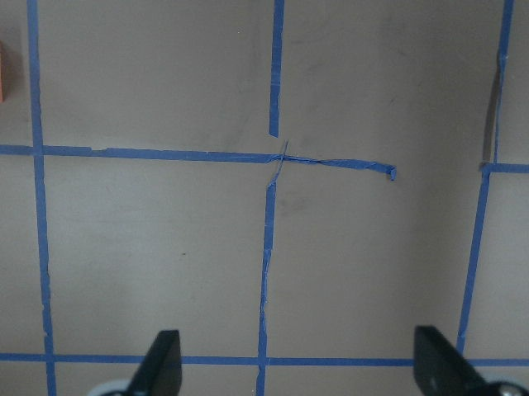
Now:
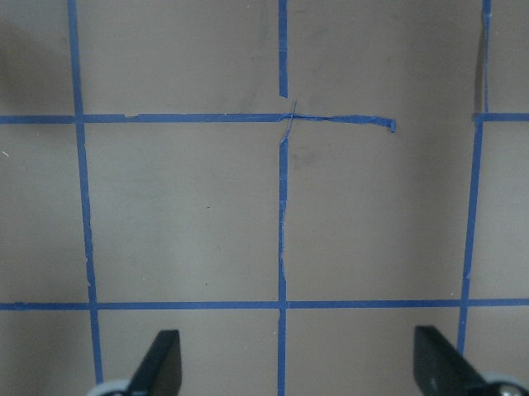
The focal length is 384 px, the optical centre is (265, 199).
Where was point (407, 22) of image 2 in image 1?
[414, 60]
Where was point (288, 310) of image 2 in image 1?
[267, 367]
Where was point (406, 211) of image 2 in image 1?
[402, 265]
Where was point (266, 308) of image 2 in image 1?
[244, 364]
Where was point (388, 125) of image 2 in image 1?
[388, 172]
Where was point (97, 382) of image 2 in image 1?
out of view
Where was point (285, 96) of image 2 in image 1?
[275, 135]
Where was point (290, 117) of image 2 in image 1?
[280, 159]
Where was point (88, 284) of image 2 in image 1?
[45, 333]
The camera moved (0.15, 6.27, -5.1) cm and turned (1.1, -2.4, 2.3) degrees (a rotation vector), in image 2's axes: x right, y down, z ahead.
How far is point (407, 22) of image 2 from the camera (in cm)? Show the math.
In image 1: (414, 60)
Lens distortion: small
With the camera's turn undone = (414, 60) rotated by (-1.1, 2.4, -2.3) degrees = (426, 60)
Disparity in y = 60 - 22 = 38 px
Pixels from centre = 60 - 199 = -139 px
Depth = (focal length * move down - pixels from centre * move ahead) / disparity = (384 * 6.27 - (-139) * (-5.1)) / 38 = (2407.68 - 708.9) / 38 = 1698.78 / 38 = 44.7 cm
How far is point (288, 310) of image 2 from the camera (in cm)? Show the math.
In image 1: (267, 367)
Lens distortion: small
With the camera's turn undone = (267, 367) rotated by (-1.1, 2.4, -2.3) degrees = (290, 376)
Disparity in y = 376 - 310 = 66 px
Pixels from centre = 376 - 199 = 177 px
Depth = (focal length * move down - pixels from centre * move ahead) / disparity = (384 * 6.27 - 177 * (-5.1)) / 66 = (2407.68 - (-902.7)) / 66 = 3310.38 / 66 = 50.2 cm
